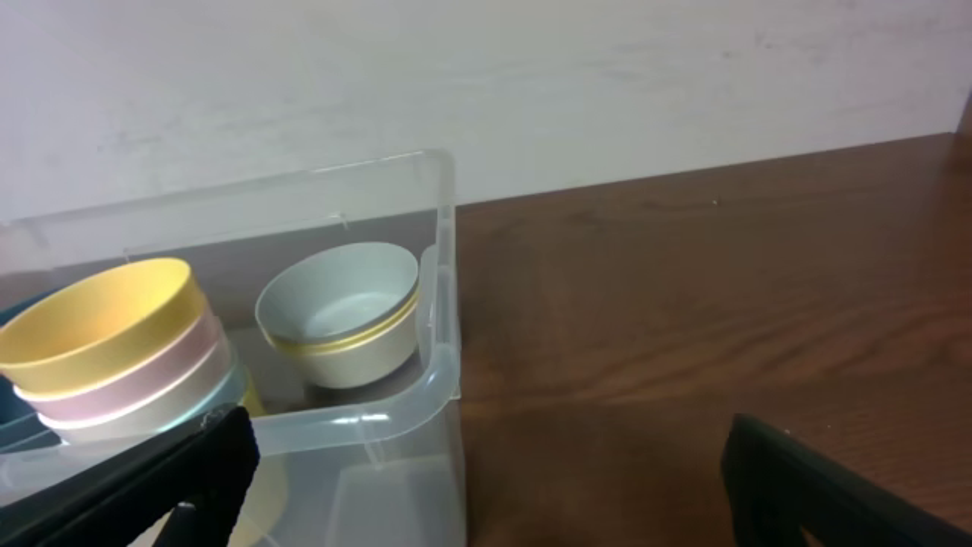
0.3 m forward along the gripper axis — would that still leave it short of the yellow cup at pixel (99,322)? Return a boolean. false
How far does the arm still need to advance before the fingertips are even with the white bowl at pixel (337,310), in m? Leave out the unit. 0.284
Left of the end effector or right of it, where's the yellow cup at pixel (99,322)? left
Is the white bowl at pixel (337,310) right of the gripper or left of it? left
